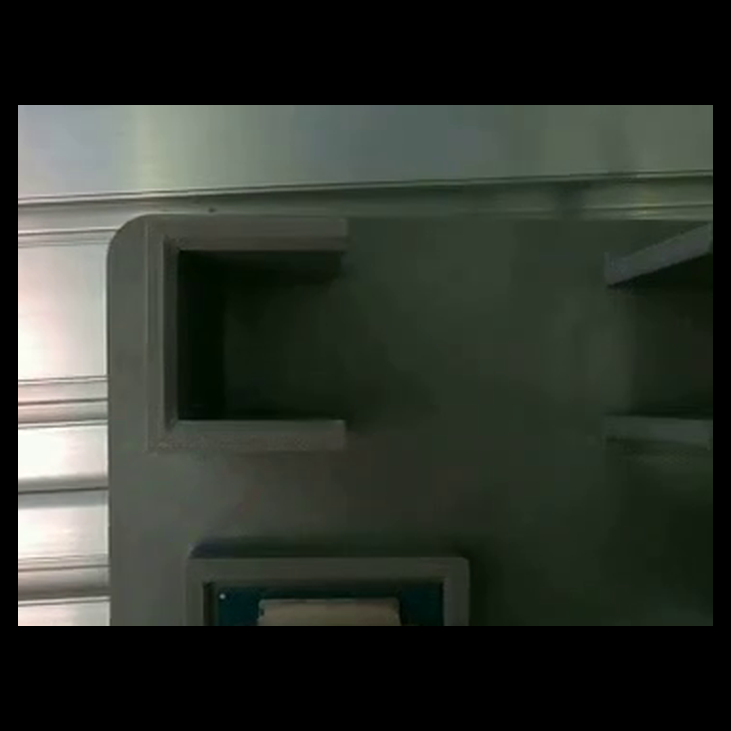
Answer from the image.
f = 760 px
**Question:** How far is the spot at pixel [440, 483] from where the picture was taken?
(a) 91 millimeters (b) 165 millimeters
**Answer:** (b) 165 millimeters

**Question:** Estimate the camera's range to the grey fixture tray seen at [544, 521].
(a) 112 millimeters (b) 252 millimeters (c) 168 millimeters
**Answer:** (c) 168 millimeters

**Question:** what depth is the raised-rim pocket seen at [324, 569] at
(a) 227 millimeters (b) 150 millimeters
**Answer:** (b) 150 millimeters

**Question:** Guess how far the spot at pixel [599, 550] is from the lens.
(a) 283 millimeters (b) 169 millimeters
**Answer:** (b) 169 millimeters

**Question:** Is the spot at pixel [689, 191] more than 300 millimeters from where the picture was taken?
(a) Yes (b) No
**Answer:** (b) No

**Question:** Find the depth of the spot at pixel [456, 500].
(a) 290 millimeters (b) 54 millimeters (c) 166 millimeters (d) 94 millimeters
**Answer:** (c) 166 millimeters

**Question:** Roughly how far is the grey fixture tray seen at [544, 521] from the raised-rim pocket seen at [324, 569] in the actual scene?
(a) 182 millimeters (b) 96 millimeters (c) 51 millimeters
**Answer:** (c) 51 millimeters

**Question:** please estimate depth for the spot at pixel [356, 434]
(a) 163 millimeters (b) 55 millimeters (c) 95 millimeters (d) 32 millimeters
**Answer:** (a) 163 millimeters

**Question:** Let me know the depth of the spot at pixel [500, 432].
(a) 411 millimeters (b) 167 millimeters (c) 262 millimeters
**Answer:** (b) 167 millimeters

